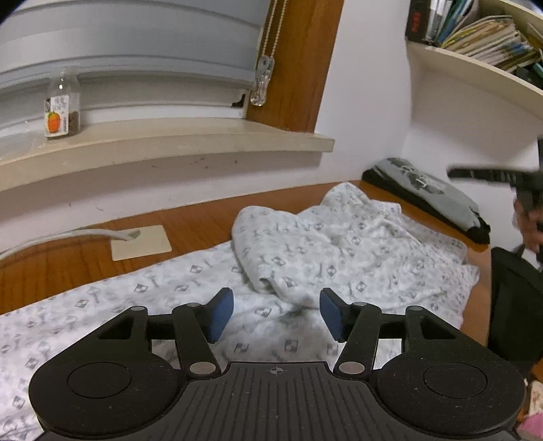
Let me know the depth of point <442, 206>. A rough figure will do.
Approximately 56 centimeters

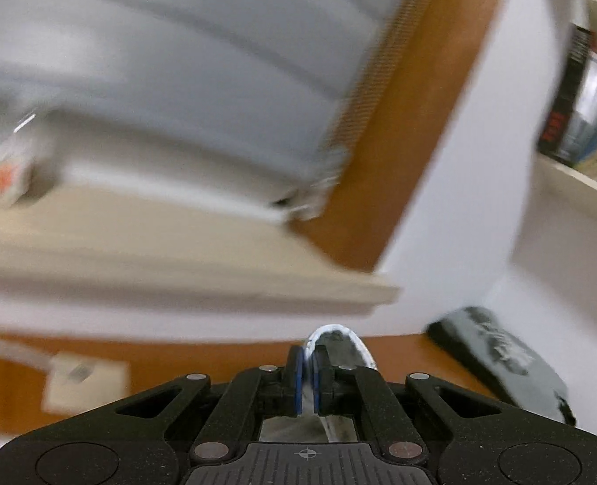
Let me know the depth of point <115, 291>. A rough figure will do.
Approximately 26 centimeters

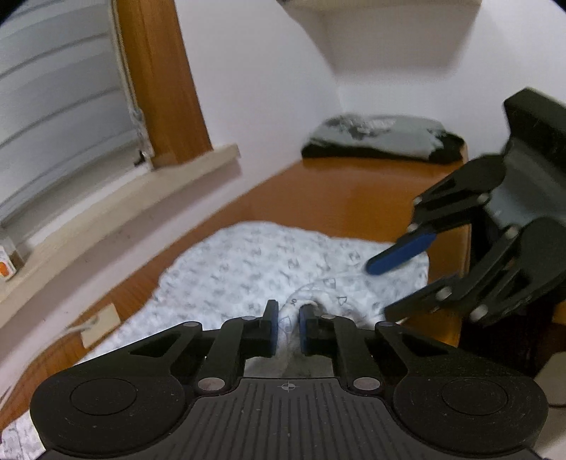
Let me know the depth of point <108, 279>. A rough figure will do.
Approximately 33 centimeters

